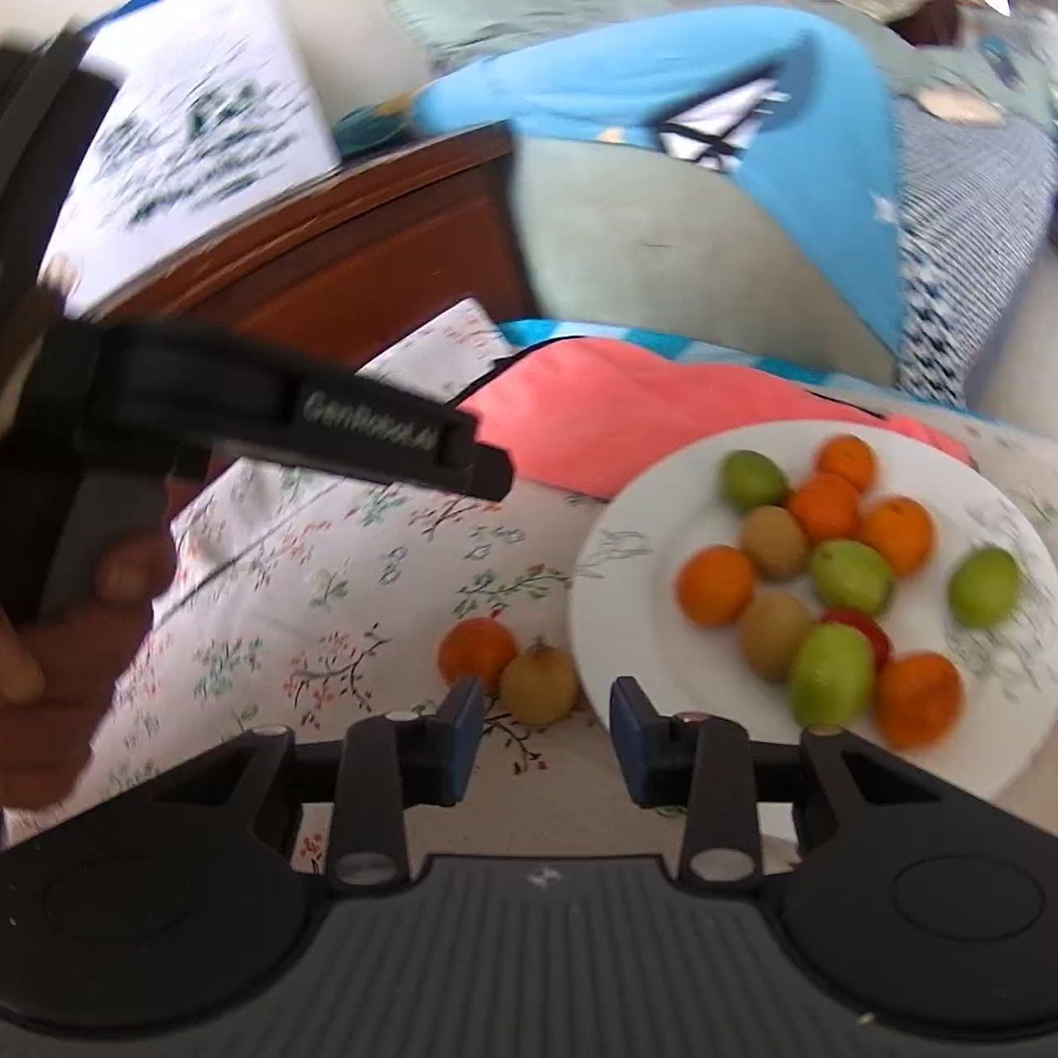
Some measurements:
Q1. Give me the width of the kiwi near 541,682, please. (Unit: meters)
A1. Around 0.029 m.

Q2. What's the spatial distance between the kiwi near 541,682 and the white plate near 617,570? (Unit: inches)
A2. Around 2.4 in.

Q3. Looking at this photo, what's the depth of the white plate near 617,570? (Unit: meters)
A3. Around 0.247 m.

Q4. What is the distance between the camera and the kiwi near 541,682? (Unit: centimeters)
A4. Around 21.0 cm.

